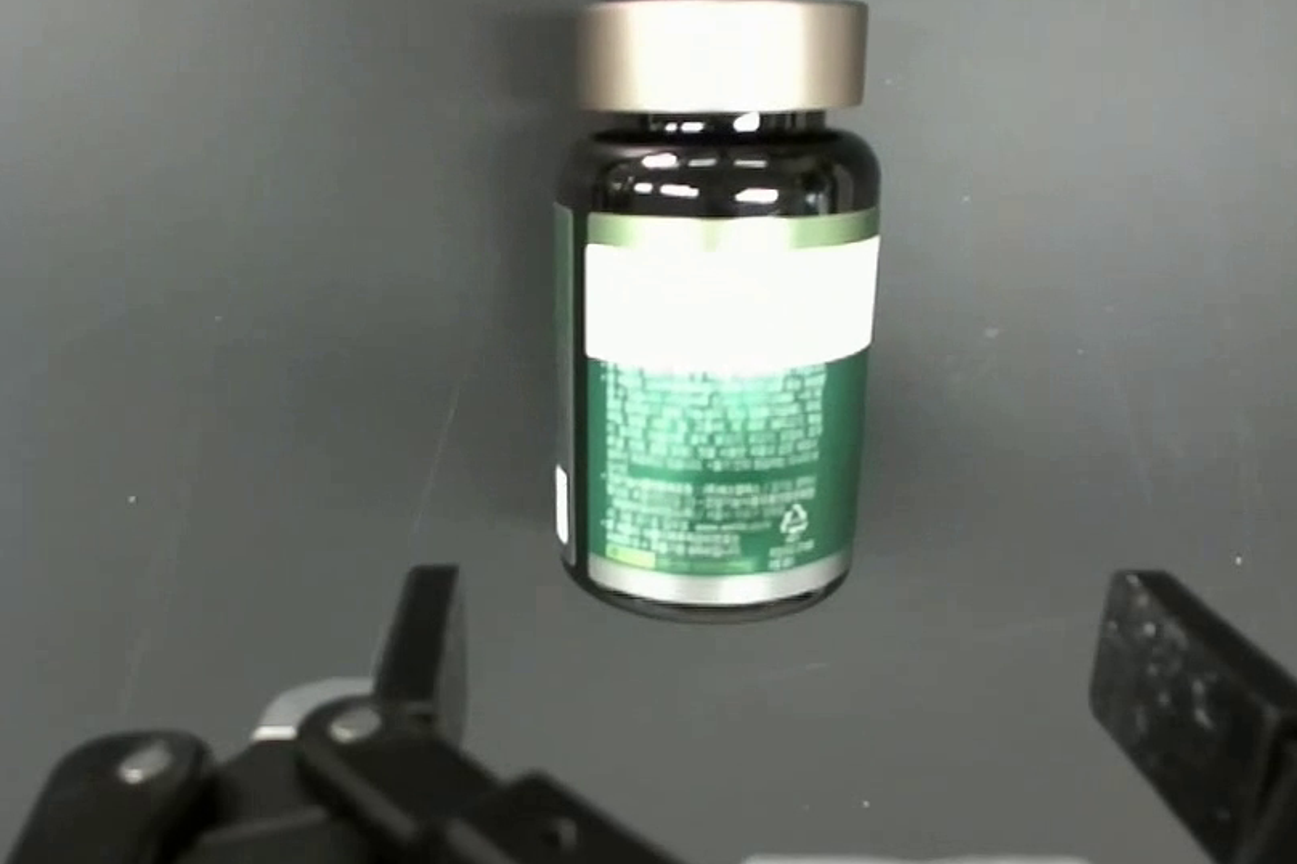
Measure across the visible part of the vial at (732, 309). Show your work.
Real span ≈ 6.1 cm
Edges: (557, 309), (872, 309)
Span in pixels = 872 - 557 = 315 px
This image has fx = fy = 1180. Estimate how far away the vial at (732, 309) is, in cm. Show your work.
Depth = focal length * real span / span in pixels = 1180 * 6.1 / 315 = 22.9 cm
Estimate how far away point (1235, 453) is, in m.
0.289
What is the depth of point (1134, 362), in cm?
28.1
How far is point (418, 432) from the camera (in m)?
0.287
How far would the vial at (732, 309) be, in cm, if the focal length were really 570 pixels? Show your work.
Depth = focal length * real span / span in pixels = 570 * 6.1 / 315 = 11.0 cm
